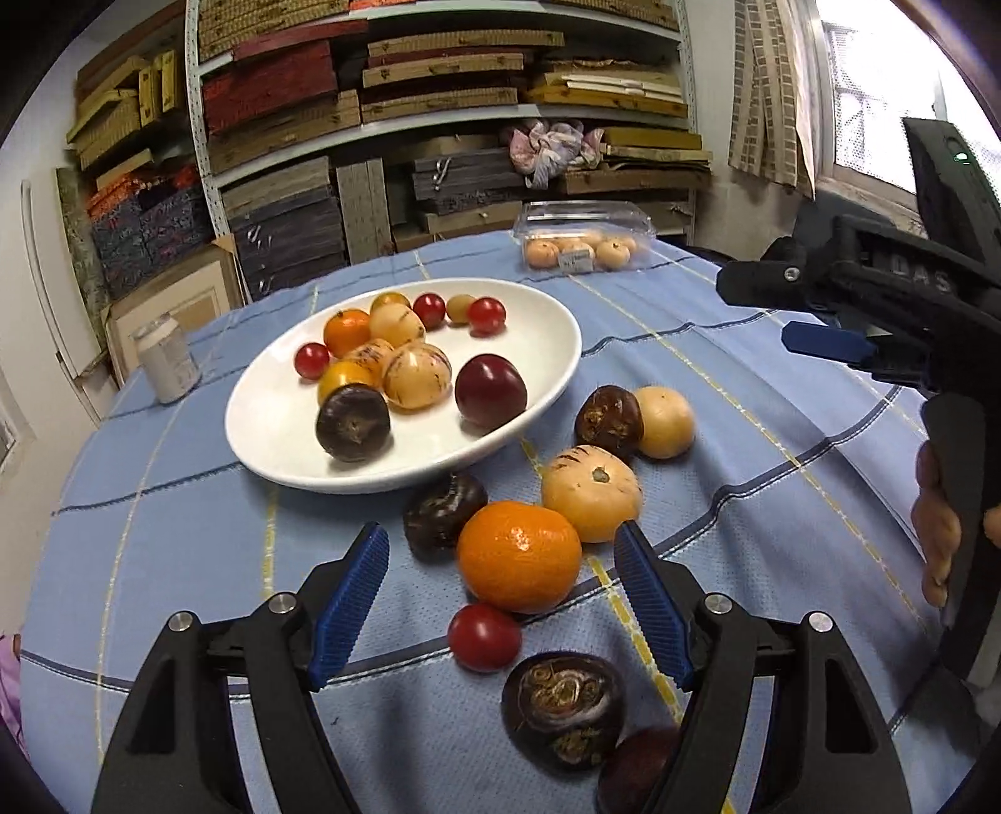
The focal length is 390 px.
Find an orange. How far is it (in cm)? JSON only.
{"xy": [519, 552], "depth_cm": 12.7}
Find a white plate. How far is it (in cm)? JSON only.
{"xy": [273, 408], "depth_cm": 25.1}
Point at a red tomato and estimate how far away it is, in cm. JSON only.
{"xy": [485, 637], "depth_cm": 12.1}
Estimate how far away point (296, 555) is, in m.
0.173
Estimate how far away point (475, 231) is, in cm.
123.4
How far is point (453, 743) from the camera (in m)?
0.106
